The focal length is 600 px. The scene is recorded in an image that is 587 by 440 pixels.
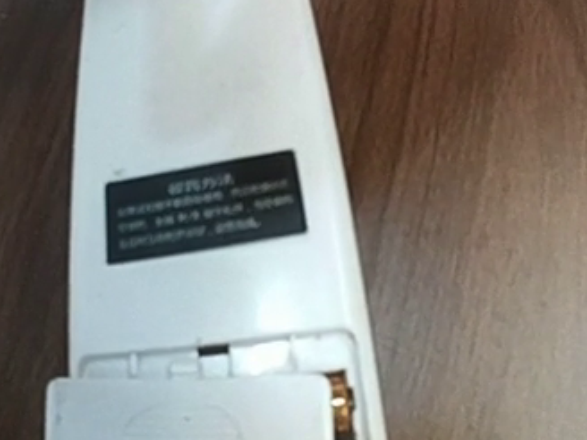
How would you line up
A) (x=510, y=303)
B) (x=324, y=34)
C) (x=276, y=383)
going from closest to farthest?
(x=276, y=383) → (x=510, y=303) → (x=324, y=34)

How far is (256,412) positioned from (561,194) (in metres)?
0.078

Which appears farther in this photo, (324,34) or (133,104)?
(324,34)

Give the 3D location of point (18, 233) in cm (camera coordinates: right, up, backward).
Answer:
(-6.3, -0.4, -12.9)

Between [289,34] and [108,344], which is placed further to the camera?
[289,34]

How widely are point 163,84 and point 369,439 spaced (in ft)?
0.257

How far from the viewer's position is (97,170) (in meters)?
0.112

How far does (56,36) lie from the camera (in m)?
0.150

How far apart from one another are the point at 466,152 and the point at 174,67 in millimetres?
65

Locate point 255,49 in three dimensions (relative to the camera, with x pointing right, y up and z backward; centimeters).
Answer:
(-0.8, 3.5, -12.0)

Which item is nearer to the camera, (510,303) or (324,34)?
(510,303)

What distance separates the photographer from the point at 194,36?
12.2cm

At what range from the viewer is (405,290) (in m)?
0.117

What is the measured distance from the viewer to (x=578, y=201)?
121mm

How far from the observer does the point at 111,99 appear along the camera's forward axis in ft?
0.389

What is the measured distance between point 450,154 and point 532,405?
55 millimetres

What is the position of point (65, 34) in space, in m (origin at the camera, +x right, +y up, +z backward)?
(-0.062, 0.050, -0.150)

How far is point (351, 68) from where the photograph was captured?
0.137 metres

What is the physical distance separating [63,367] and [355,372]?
0.061 meters

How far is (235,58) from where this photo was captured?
119mm

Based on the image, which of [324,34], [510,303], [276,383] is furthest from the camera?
[324,34]

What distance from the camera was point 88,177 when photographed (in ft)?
0.368
